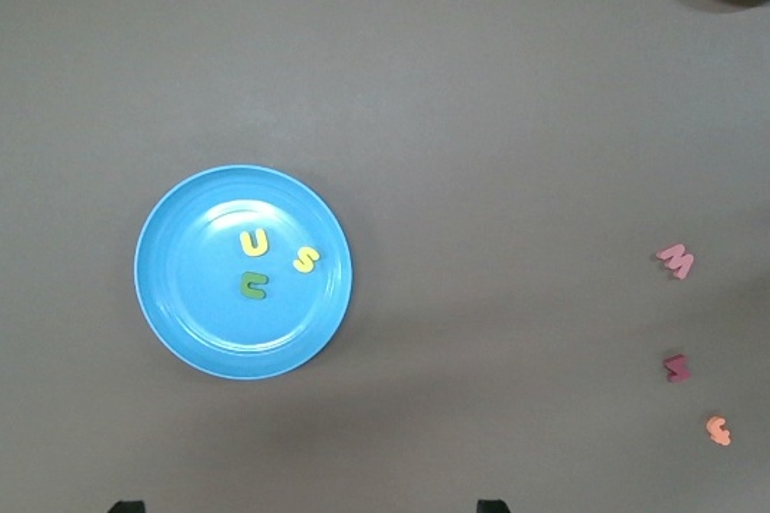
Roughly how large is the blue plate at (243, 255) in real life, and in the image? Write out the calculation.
Actual span ≈ 19.6 cm
Edge pixels: (147, 224), (340, 321)
Span in pixels = √((340 - 147)² + (321 - 224)²) = 216 px
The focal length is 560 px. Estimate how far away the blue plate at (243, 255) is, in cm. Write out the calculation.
Distance = focal length × actual span / span in pixels = 560 × 19.6 / 216 = 50.8 cm
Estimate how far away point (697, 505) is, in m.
0.60
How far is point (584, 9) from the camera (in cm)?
51.1
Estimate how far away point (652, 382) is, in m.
0.57
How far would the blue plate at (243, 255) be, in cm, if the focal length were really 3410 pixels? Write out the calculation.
Distance = focal length × actual span / span in pixels = 3410 × 19.6 / 216 = 309.4 cm
